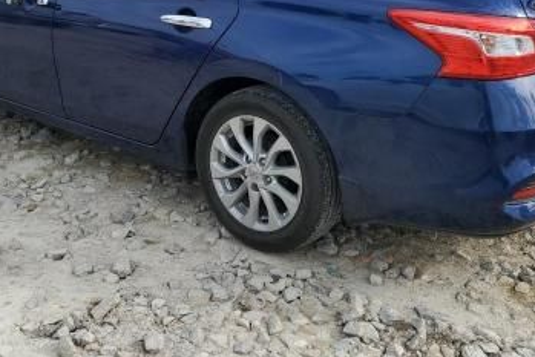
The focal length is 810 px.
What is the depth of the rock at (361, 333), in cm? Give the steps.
Opposite edges: (345, 324), (380, 338)
Real size: about 13.7 cm
Size in pixels = sqrt((380 - 345)^2 + (338 - 324)^2) = 38 px
Distance from the camera = focal length * real size / size in pixels = 810 * 13.7 / 38 = 292.0 cm
